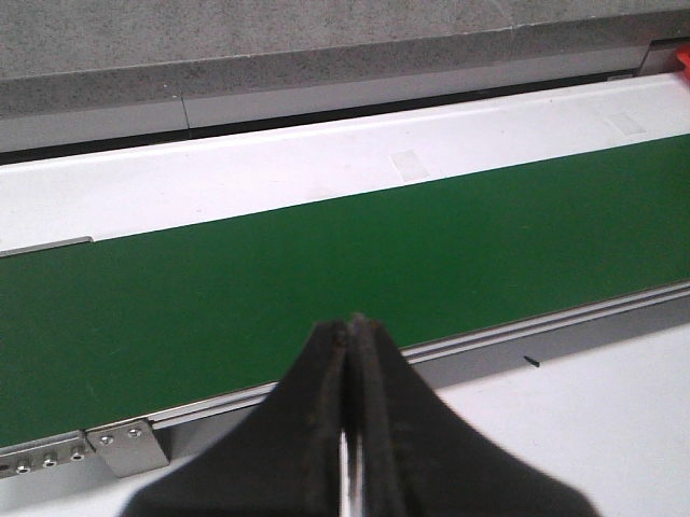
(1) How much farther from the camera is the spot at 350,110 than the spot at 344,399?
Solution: about 53.2 cm
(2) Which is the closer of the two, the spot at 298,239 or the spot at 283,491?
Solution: the spot at 283,491
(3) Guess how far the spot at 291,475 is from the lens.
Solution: about 6.4 cm
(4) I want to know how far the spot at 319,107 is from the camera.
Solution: about 61.8 cm
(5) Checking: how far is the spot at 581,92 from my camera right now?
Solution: about 68.2 cm
